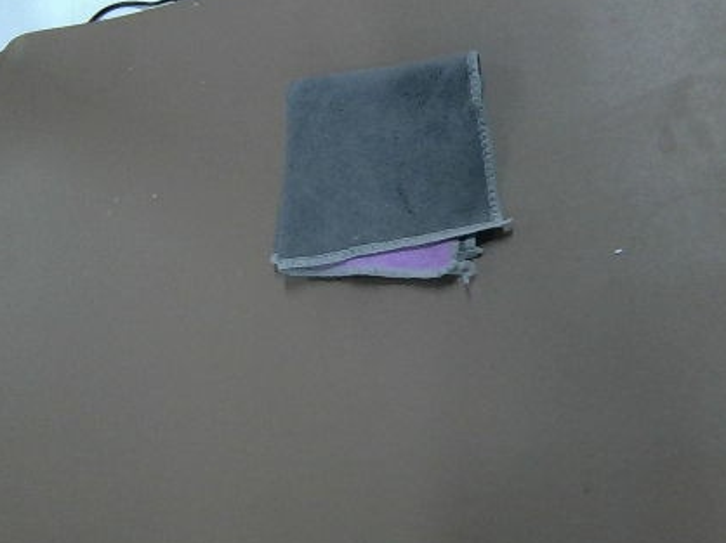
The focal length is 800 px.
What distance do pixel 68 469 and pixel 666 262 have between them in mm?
368

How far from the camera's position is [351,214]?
45.6 centimetres

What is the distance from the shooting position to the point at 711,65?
415 millimetres

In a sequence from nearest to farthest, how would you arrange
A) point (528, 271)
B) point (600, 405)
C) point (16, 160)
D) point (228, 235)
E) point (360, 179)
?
point (600, 405)
point (528, 271)
point (360, 179)
point (228, 235)
point (16, 160)

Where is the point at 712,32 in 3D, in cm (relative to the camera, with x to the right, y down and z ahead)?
(18.4, -12.6, 41.9)

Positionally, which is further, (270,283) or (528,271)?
(270,283)

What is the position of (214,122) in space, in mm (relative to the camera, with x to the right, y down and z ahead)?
(-94, -94, 522)

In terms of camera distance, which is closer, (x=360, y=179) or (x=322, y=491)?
(x=322, y=491)

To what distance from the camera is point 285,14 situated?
52.4 centimetres

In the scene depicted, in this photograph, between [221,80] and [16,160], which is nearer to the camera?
[221,80]

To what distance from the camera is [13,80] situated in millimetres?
595

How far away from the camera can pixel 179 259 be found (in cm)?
50.6

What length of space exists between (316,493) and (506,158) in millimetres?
211

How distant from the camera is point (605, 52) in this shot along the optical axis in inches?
17.24

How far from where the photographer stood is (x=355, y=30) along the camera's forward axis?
0.50 meters

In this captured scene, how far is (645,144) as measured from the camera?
417 millimetres

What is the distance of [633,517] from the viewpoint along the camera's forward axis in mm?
370

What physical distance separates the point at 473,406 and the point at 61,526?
262 mm

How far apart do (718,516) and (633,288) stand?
11.6cm

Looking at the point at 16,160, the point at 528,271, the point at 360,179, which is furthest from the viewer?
the point at 16,160

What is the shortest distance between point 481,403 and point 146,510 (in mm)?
208

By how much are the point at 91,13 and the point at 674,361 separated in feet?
1.93

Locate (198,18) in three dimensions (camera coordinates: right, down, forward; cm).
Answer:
(-10.8, -16.7, 54.9)
